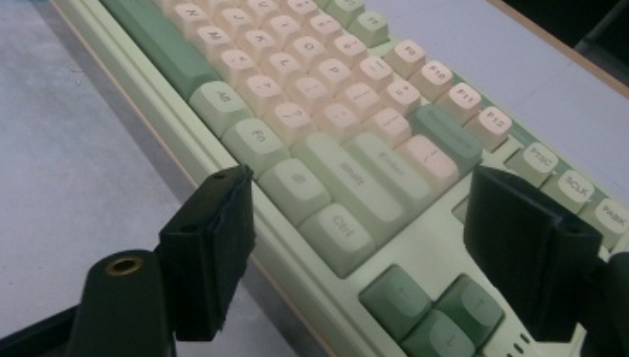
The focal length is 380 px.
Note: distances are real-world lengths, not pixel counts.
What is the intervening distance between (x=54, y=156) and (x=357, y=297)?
126mm

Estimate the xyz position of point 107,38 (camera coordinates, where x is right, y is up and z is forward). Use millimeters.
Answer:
(-91, 61, 168)

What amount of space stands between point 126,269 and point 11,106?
0.432 ft

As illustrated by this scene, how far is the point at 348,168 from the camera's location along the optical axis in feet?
0.47

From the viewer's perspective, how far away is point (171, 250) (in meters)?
0.07

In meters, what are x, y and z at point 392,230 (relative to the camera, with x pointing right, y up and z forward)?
(0.028, -0.019, 0.135)

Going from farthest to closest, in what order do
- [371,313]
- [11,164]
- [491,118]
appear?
[491,118], [11,164], [371,313]

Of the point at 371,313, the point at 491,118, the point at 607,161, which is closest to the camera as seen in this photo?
the point at 371,313

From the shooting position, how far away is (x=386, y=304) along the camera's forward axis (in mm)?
116

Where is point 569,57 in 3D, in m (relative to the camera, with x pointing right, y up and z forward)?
(0.251, 0.119, 0.356)

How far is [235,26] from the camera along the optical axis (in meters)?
0.18

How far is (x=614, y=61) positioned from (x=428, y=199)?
162.2 centimetres

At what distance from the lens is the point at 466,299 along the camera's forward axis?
0.12 meters

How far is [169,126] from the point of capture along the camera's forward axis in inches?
5.83

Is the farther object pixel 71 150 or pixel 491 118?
pixel 491 118

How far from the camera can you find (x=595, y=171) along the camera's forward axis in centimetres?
24.8

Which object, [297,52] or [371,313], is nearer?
[371,313]

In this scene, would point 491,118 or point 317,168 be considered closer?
point 317,168

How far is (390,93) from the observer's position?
0.575 feet

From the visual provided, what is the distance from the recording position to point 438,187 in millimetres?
152

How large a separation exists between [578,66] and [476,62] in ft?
0.45

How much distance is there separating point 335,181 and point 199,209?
6.9 centimetres

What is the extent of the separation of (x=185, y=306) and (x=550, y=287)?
2.71 inches
